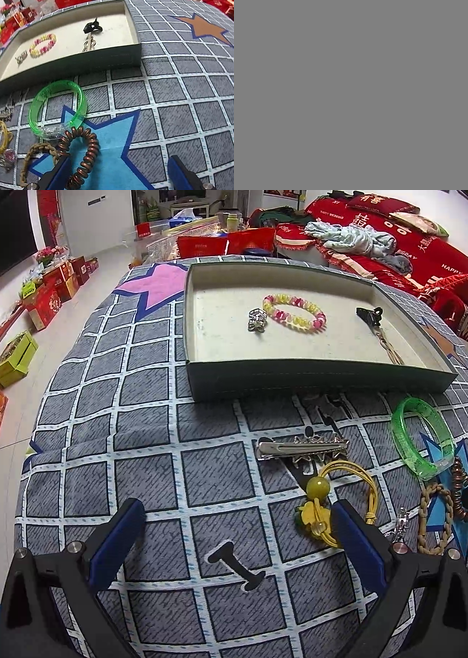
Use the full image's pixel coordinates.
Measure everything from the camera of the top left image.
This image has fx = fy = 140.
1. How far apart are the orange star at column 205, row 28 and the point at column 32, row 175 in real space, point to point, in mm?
399 millimetres
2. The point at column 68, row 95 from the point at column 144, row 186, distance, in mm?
136 millimetres
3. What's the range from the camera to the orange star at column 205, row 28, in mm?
244 millimetres
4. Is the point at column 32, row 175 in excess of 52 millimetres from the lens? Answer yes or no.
Yes
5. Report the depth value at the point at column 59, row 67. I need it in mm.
170 millimetres
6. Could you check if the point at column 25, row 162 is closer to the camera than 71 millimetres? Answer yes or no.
No
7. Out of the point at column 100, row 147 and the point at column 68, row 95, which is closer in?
The point at column 100, row 147
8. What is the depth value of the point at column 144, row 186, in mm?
100 millimetres
